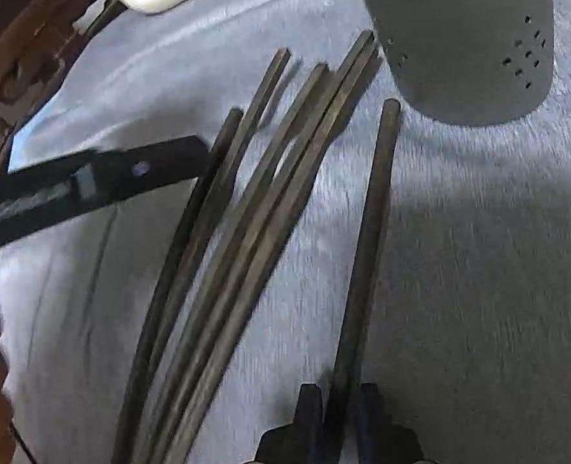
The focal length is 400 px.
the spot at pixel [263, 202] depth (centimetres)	17.0
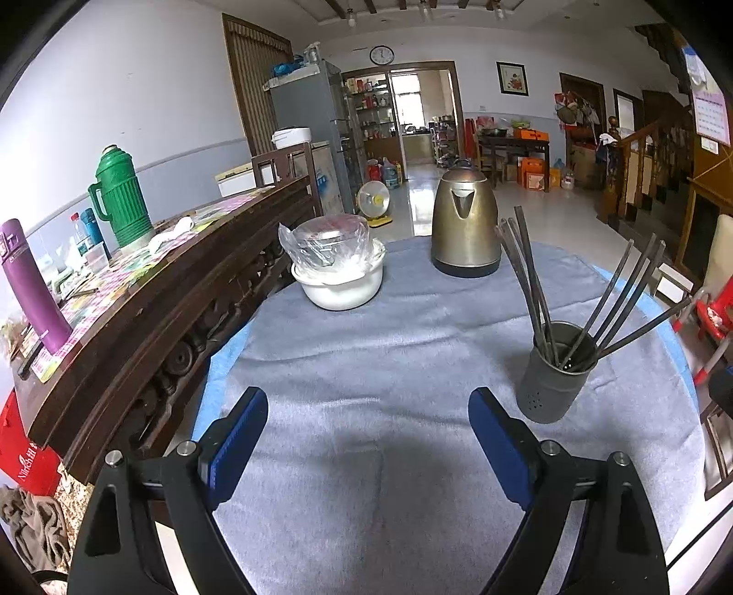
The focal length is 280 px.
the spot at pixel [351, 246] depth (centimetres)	45.6
